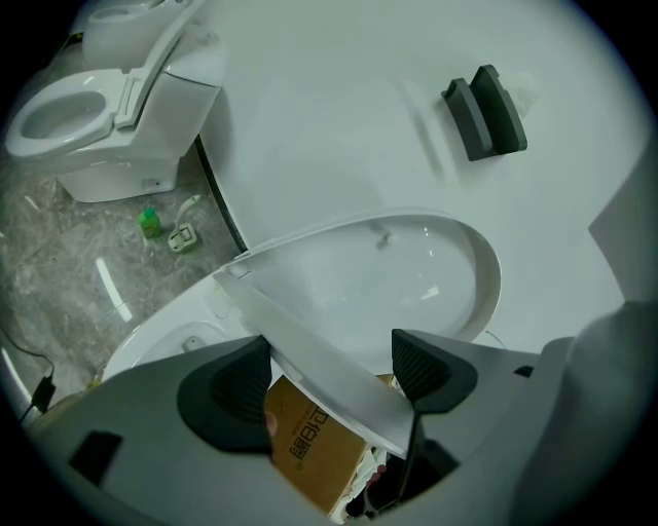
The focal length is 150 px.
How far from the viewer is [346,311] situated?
320 millimetres

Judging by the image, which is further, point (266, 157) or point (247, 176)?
point (247, 176)

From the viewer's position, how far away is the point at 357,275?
0.28 m

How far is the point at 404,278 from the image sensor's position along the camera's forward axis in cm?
25.1

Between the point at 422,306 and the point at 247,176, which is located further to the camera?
the point at 247,176

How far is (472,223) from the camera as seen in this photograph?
28.2 centimetres

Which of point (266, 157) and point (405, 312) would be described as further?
point (266, 157)

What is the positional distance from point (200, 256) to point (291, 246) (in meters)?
0.66

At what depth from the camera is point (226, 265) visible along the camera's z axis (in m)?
0.33

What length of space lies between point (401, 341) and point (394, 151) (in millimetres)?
379

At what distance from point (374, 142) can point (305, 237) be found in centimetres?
28.1

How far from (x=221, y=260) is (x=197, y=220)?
24.2 cm

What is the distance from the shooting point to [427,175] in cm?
28.8

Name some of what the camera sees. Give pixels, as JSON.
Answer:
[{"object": "small green bottle", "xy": [150, 222]}]

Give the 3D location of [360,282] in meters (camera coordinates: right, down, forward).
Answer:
(0.054, 0.039, 0.280)

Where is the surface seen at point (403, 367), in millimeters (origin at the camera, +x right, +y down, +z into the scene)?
(50, 74, 89)

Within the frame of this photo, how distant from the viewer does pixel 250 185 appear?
0.55m

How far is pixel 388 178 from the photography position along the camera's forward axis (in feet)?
1.09
